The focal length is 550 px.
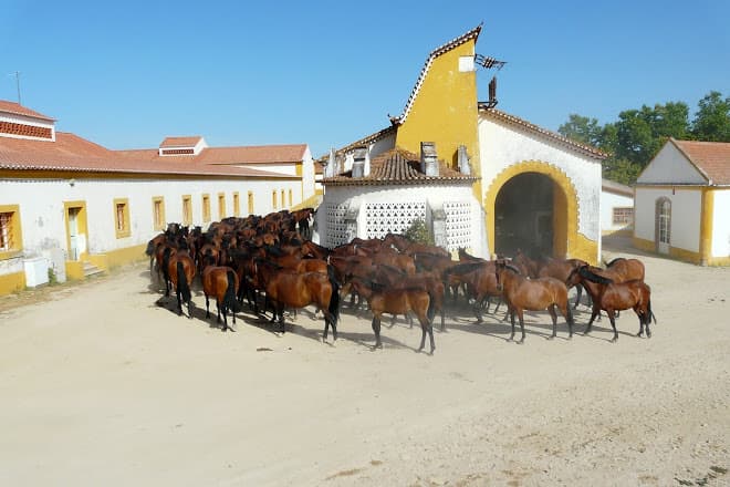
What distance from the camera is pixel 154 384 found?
7977 millimetres

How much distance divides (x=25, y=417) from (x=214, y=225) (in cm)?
1442

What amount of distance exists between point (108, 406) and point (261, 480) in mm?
2907

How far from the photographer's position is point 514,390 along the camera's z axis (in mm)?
7754

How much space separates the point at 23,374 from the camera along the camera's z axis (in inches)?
332

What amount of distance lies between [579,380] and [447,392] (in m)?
2.03

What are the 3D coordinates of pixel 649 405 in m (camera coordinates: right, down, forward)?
(3.68, 2.10, 7.16)

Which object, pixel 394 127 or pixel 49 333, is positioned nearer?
pixel 49 333

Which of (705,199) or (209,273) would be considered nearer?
(209,273)

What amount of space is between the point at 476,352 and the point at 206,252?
25.3 feet

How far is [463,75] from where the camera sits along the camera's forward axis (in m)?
20.0

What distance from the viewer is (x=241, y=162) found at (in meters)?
52.1

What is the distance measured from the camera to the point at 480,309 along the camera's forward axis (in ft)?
38.9

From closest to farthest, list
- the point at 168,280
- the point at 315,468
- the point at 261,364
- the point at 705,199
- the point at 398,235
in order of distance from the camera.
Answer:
the point at 315,468 < the point at 261,364 < the point at 168,280 < the point at 398,235 < the point at 705,199

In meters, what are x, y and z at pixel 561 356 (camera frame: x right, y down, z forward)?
(3.29, 1.90, 9.27)

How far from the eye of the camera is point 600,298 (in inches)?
403

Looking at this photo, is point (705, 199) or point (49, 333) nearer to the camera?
point (49, 333)

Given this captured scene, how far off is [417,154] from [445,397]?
46.3 ft

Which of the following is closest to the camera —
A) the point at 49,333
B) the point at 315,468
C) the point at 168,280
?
the point at 315,468

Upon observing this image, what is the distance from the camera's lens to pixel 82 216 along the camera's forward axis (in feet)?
60.3

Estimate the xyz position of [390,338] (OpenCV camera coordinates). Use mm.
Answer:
(494, 1799, 10539)

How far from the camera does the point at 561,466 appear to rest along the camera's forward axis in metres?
5.64

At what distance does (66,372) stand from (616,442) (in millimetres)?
7764
